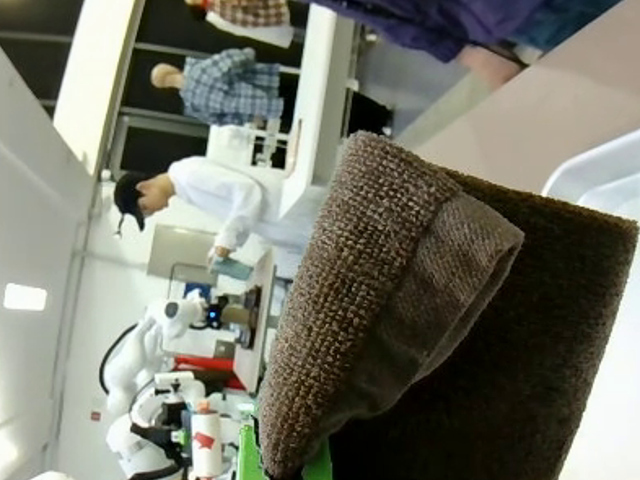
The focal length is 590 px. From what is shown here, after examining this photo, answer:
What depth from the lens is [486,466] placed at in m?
0.140

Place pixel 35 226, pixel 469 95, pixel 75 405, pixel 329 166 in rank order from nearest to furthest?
pixel 329 166, pixel 469 95, pixel 35 226, pixel 75 405

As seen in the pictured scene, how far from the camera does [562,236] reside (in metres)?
0.145

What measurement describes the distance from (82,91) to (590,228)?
19.350ft

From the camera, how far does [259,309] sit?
244.0 centimetres

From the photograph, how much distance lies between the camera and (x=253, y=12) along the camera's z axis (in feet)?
15.785

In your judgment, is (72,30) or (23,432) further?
(72,30)

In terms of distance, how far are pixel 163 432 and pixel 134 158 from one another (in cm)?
491.1

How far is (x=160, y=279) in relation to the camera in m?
5.614

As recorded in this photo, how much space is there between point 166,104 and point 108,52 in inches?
31.65

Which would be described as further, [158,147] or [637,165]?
[158,147]

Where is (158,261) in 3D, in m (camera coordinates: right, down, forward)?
(-1.557, 0.197, 5.640)

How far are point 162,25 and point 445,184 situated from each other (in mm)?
6327

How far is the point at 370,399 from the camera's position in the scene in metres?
0.120

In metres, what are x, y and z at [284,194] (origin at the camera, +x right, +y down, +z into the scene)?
(-0.130, -0.169, 2.201)

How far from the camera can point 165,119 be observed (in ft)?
18.533

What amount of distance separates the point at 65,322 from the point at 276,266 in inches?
137.75

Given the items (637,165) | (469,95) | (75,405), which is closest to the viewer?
(637,165)

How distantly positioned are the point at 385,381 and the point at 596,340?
6.4 centimetres

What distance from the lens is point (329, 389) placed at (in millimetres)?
116

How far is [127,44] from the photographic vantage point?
5661mm

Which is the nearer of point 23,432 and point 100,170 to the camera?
point 23,432

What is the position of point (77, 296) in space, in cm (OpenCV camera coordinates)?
(-232.2, 53.2, 538.7)
